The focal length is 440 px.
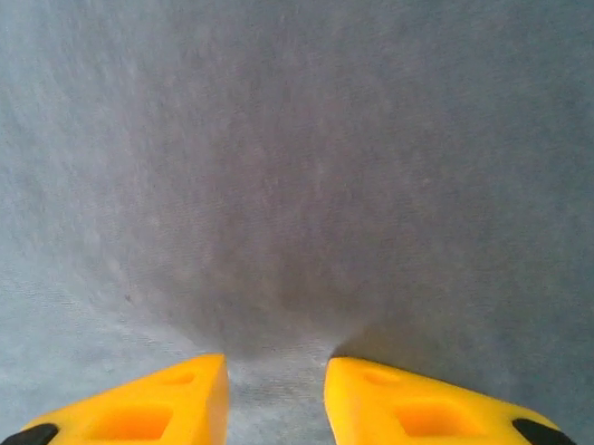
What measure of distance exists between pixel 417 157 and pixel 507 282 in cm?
2.5

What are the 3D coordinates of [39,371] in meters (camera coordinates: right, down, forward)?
(-0.079, 0.046, 0.131)

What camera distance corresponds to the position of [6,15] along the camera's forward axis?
88 millimetres

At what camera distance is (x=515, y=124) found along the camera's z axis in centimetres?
6.4

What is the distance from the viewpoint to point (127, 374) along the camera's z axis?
119 millimetres

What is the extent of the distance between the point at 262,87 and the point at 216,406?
57mm

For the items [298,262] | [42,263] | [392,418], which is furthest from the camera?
[42,263]

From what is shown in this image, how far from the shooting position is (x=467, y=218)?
0.234ft

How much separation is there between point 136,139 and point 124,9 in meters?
0.03

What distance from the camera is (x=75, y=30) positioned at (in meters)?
0.08

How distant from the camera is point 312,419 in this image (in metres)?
0.10

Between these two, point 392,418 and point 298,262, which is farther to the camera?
point 298,262

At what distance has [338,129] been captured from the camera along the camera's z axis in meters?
0.07

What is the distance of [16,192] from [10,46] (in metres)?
0.04

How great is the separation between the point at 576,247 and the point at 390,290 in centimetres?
3.0

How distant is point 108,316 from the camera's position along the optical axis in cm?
11.3

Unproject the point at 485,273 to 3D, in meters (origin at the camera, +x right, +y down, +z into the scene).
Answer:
(0.031, 0.008, 0.074)

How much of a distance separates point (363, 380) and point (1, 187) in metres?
0.10

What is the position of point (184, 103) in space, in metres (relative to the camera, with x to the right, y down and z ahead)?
(-0.021, -0.023, 0.081)

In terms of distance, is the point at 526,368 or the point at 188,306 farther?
the point at 188,306

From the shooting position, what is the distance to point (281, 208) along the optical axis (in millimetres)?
82

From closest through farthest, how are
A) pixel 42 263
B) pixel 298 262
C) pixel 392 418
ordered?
pixel 392 418 < pixel 298 262 < pixel 42 263
